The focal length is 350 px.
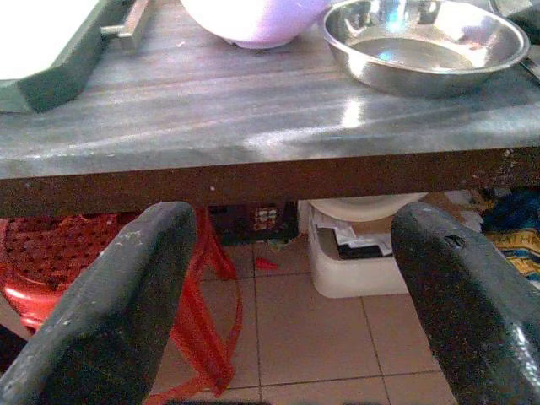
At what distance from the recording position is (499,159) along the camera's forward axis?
22.8 centimetres

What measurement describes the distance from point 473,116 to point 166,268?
0.22 metres

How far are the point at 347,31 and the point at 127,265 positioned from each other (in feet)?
0.87

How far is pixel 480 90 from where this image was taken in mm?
240

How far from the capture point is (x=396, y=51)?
0.27m

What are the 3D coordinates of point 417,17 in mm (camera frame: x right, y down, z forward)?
(121, -154, 283)

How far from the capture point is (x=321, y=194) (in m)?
0.24

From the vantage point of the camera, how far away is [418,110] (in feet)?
0.74

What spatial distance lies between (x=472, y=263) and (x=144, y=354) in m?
0.07

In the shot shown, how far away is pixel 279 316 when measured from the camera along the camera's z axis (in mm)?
875

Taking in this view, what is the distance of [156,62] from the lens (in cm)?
27.3

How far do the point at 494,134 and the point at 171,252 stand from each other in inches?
8.66

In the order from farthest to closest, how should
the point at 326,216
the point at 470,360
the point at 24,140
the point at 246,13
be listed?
1. the point at 326,216
2. the point at 246,13
3. the point at 24,140
4. the point at 470,360

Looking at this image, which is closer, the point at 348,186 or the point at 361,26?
the point at 348,186

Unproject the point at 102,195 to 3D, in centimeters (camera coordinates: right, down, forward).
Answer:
(-11.2, -0.4, 22.4)

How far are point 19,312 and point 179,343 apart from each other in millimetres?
226

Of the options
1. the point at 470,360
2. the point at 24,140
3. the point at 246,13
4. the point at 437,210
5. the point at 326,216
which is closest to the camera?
the point at 470,360

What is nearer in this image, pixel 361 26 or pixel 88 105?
pixel 88 105

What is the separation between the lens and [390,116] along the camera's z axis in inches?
8.72

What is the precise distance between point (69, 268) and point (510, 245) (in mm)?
871

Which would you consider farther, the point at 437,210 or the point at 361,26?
the point at 361,26

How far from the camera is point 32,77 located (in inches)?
8.39

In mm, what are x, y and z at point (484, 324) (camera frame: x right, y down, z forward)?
(39, 22, 62)
